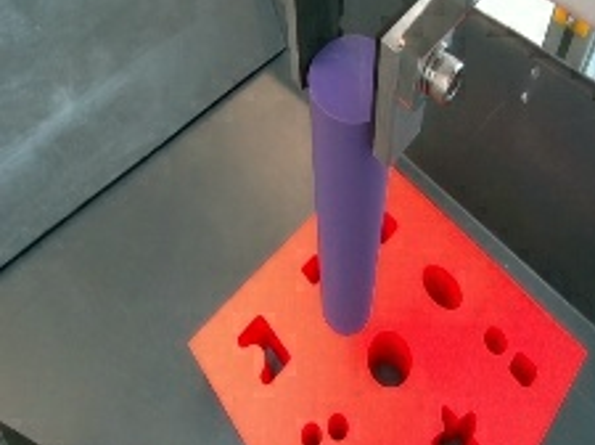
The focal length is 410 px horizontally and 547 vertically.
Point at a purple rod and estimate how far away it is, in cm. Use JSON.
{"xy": [350, 178], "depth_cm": 15.5}
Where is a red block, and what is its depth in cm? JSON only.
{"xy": [435, 411], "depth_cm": 30.6}
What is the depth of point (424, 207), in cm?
39.6
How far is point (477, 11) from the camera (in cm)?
37.7
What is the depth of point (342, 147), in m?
0.14
